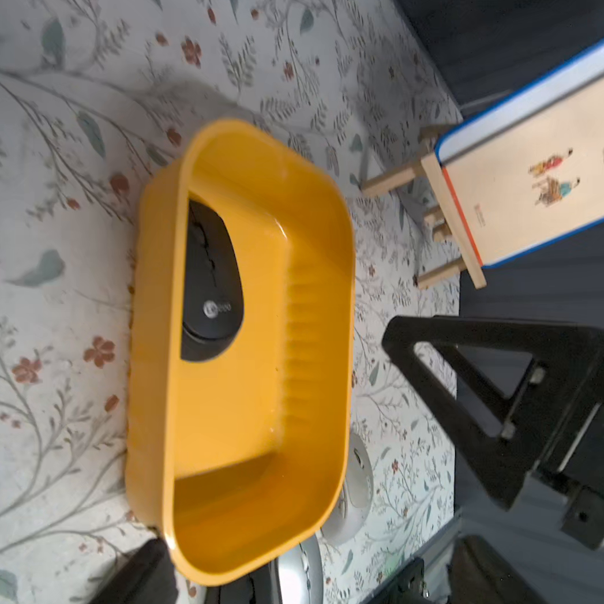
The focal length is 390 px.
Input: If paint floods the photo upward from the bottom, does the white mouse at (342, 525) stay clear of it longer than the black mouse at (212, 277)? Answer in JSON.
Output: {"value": "no"}
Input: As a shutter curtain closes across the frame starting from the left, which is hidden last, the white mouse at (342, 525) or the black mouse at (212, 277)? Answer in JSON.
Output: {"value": "the white mouse"}
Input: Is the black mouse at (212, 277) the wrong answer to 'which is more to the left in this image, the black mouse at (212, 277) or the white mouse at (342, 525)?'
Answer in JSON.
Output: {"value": "no"}
